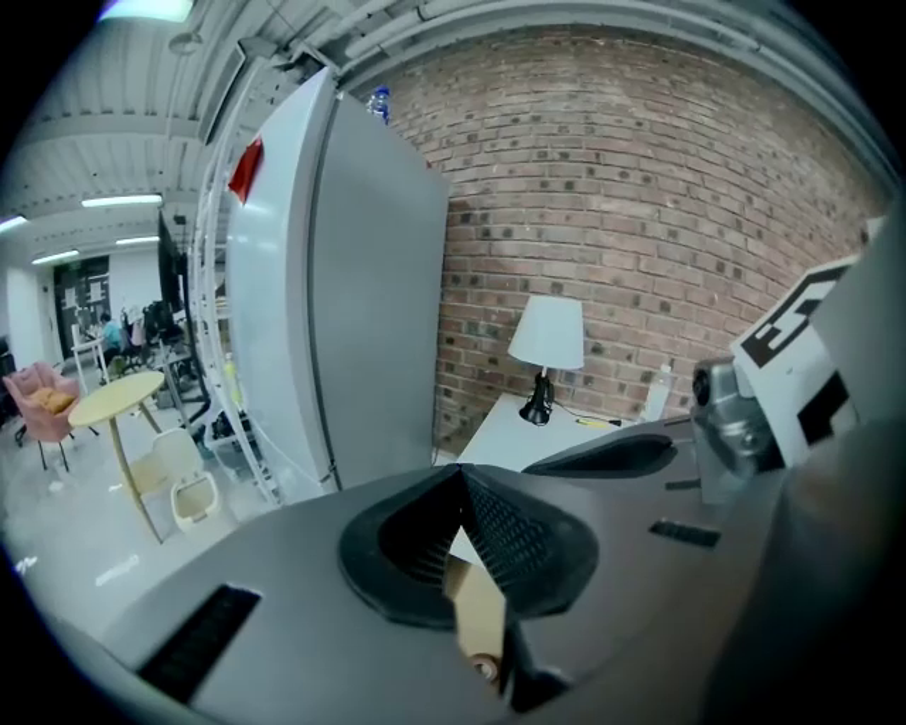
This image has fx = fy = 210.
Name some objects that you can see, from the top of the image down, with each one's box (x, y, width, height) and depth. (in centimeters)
white refrigerator: [226, 71, 223, 432], 35.6 cm
white table lamp: [508, 296, 75, 129], 51.6 cm

